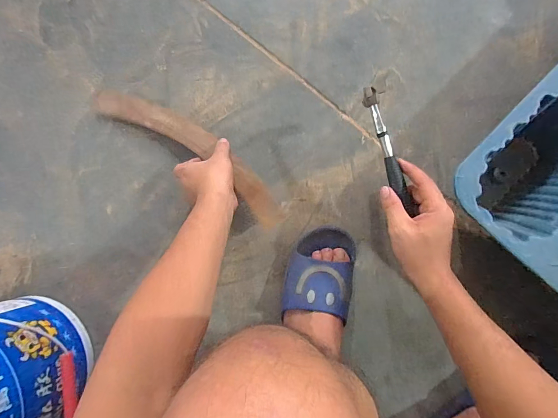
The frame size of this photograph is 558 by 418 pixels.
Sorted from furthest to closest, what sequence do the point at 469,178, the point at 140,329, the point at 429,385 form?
the point at 429,385 → the point at 469,178 → the point at 140,329

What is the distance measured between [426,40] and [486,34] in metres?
0.10

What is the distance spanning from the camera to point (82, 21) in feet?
2.19

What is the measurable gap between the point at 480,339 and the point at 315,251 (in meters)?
0.27

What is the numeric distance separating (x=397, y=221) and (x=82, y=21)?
72.9 centimetres

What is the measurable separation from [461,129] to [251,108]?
1.252 ft

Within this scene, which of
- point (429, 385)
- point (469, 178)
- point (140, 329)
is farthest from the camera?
point (429, 385)

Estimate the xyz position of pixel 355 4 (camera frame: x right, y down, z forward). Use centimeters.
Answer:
(14.4, -39.0, 64.2)

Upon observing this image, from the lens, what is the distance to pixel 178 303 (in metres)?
0.35

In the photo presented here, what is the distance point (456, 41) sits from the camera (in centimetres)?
63.3

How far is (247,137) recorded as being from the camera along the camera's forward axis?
2.101 feet

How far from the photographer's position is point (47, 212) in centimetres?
65.7

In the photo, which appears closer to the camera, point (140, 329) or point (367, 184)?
point (140, 329)

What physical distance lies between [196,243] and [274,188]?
0.26 metres

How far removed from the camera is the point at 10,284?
2.160ft

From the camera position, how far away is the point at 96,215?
656 mm

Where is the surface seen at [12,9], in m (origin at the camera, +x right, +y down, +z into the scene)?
(-0.577, -0.432, 0.679)

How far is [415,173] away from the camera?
0.48 metres

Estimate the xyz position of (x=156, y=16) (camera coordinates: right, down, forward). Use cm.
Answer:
(-25.0, -39.1, 65.8)

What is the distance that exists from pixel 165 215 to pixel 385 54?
1.691 feet

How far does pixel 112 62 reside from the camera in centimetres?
65.8

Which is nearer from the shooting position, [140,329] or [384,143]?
[140,329]

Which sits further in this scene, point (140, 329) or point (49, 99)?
point (49, 99)
